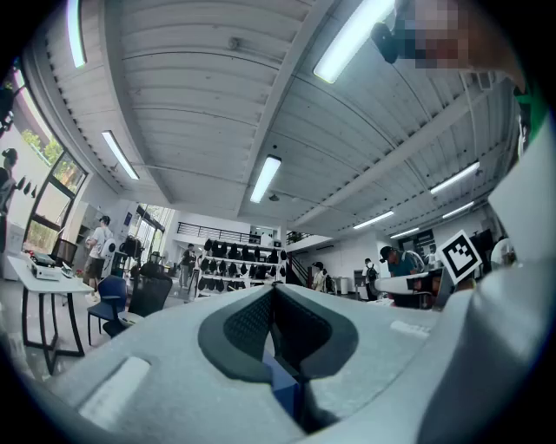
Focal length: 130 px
What's the distance between point <369, 167> and point <218, 223>?
(A) 12.0 ft (B) 21.7 ft
Answer:
(B) 21.7 ft
Need depth of point <341, 236> from the camera.
(A) 35.0 ft (B) 16.4 ft
Answer:
(B) 16.4 ft
Is point <218, 223> more remote from the camera than point <369, 167>?
(A) Yes (B) No
Answer:
(A) Yes
